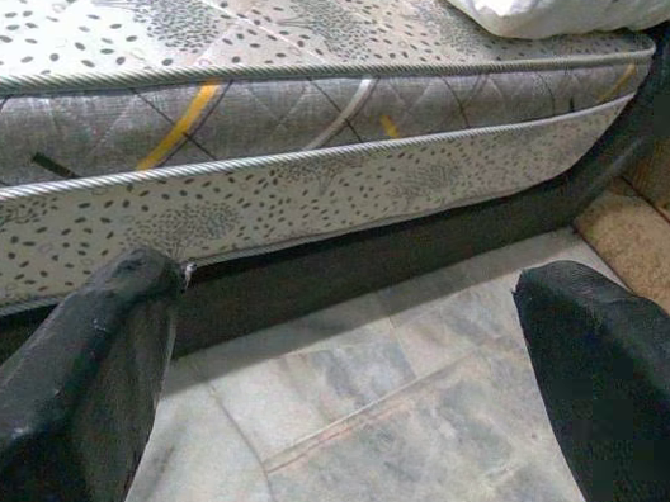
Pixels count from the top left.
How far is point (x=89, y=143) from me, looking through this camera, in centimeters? 34.7 centimeters
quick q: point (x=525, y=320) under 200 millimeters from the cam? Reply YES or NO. YES
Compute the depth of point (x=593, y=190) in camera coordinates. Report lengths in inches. 40.6 inches
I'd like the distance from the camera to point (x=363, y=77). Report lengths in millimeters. 461 millimeters
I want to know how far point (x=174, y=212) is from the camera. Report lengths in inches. 17.2 inches
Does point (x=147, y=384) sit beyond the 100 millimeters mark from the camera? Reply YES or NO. NO
